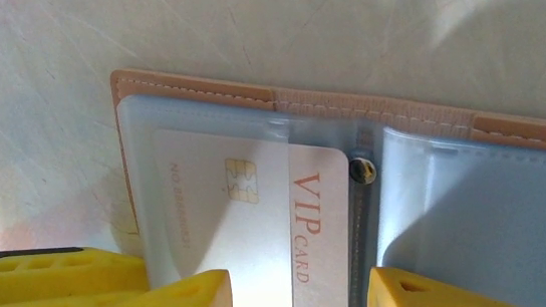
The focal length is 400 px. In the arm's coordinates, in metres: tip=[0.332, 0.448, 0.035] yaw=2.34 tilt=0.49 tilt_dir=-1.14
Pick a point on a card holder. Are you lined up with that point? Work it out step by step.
Card holder: at (512, 225)
Where the gripper would land: (313, 271)
Error right in the image: about 0.042 m
Error up in the image: about 0.020 m
Image right, in the arm's axes = (cos(yaw), sin(yaw)) = (cos(2.34), sin(2.34)) = (-0.696, 0.718)
Image up, in the arm's axes = (-sin(yaw), cos(yaw)) = (-0.718, -0.696)
Move = error right * image right + error up * image up = 0.042 * (-0.696, 0.718) + 0.020 * (-0.718, -0.696) = (-0.044, 0.016) m
Target = tip + move = (0.332, 0.448) + (-0.044, 0.016) = (0.288, 0.464) m
Distance to move = sqrt((-0.044)^2 + 0.016^2) = 0.047 m
Lined up (within 0.02 m)? 0.047 >= 0.02, so no
